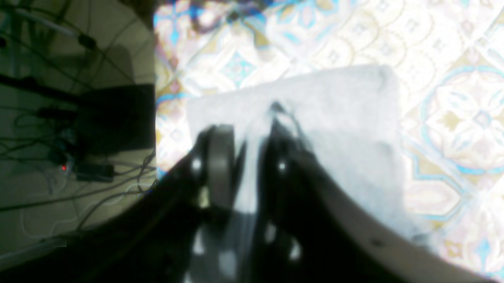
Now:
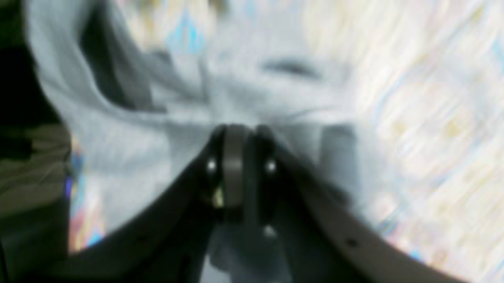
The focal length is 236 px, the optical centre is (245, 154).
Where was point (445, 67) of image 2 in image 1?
[487, 62]
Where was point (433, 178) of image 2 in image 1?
[487, 172]
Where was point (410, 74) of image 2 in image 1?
[450, 73]
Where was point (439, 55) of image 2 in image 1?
[479, 51]
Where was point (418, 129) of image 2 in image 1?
[465, 124]
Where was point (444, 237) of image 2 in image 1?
out of view
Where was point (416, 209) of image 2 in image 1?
[472, 204]
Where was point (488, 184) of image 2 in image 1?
out of view
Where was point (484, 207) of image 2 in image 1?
out of view
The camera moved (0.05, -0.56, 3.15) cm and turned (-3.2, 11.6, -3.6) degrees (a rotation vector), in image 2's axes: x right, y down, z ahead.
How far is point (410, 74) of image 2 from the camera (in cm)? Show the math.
Same point in image 1: (450, 73)
Lens distortion: small
Without the rotation = (450, 73) rotated by (3.2, -11.6, 3.6) degrees = (385, 80)
Shift in x = 385 - 410 = -25 px
Pixels from centre = 385 - 245 = 140 px
Depth = (focal length * move right - pixels from centre * move ahead) / shift = (236 * 0.05 - 140 * 3.15) / (-25) = (11.8 - 441) / (-25) = -429.2 / (-25) = 17.2 cm
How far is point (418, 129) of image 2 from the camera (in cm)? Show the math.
Same point in image 1: (465, 124)
Lens distortion: small
Without the rotation = (465, 124) rotated by (3.2, -11.6, 3.6) degrees = (392, 126)
Shift in x = 392 - 418 = -26 px
Pixels from centre = 392 - 245 = 147 px
Depth = (focal length * move right - pixels from centre * move ahead) / shift = (236 * 0.05 - 147 * 3.15) / (-26) = (11.8 - 463.05) / (-26) = -451.25 / (-26) = 17.4 cm
